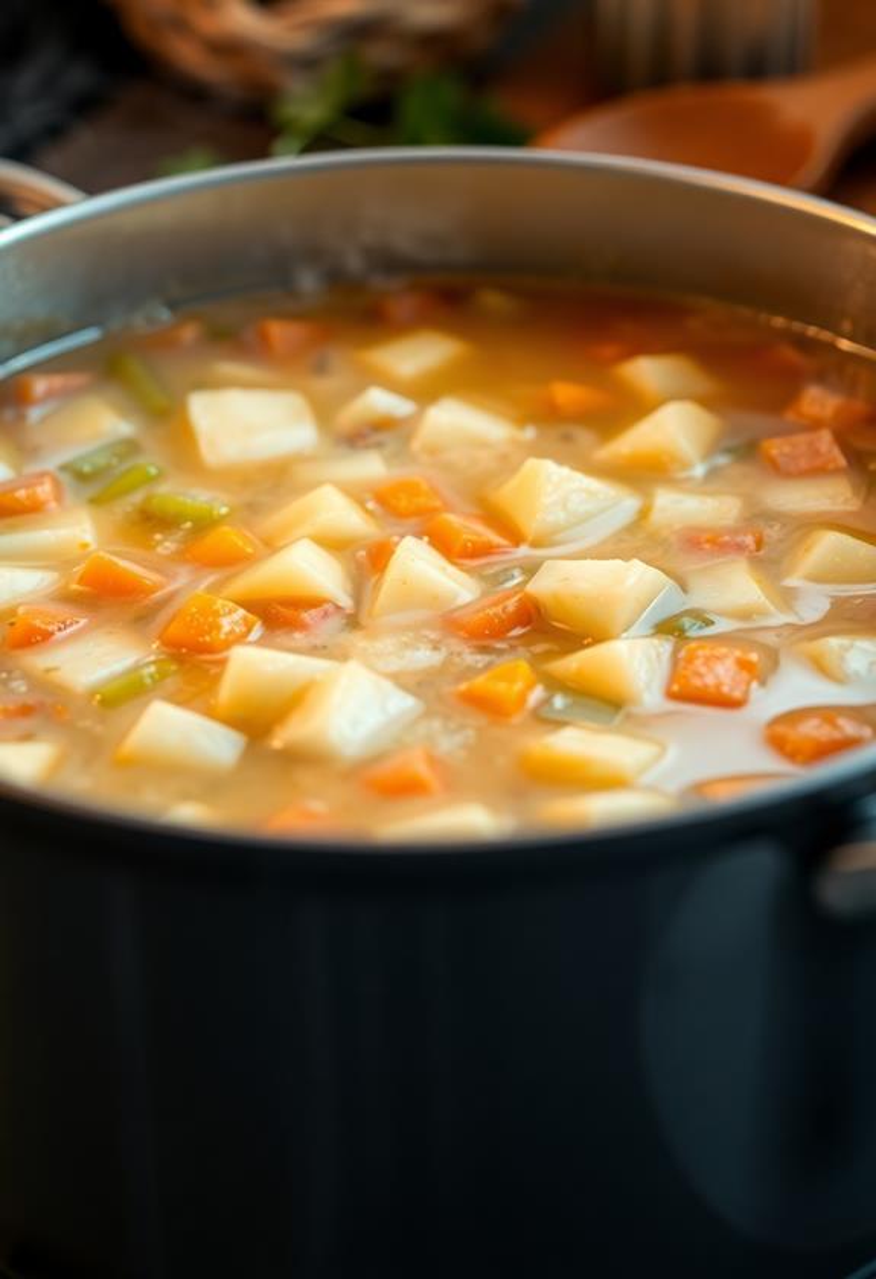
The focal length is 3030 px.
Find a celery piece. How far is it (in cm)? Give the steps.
Location: (183, 510)
Endpoints: (140, 506), (229, 512)
Size in pixels = √((229 − 140)² + (512 − 506)²) = 89 px
Physical size ≈ 1.7 cm
Distance from the camera = focal length × physical size ÷ size in pixels = 3030 × 1.7 ÷ 89 = 57.9 cm
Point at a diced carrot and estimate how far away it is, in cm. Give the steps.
Location: (207, 626)
Endpoints: (160, 634), (258, 618)
Size in pixels = √((258 − 160)² + (634 − 618)²) = 99 px
Physical size ≈ 1.7 cm
Distance from the camera = focal length × physical size ÷ size in pixels = 3030 × 1.7 ÷ 99 = 52.0 cm
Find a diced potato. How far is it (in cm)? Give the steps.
Location: (604, 596)
Endpoints: (526, 590), (683, 600)
Size in pixels = √((683 − 526)² + (600 − 590)²) = 157 px
Physical size ≈ 2.8 cm
Distance from the camera = focal length × physical size ÷ size in pixels = 3030 × 2.8 ÷ 157 = 54.0 cm
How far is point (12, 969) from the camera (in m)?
0.44
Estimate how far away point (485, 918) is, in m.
0.42
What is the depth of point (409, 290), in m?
0.65
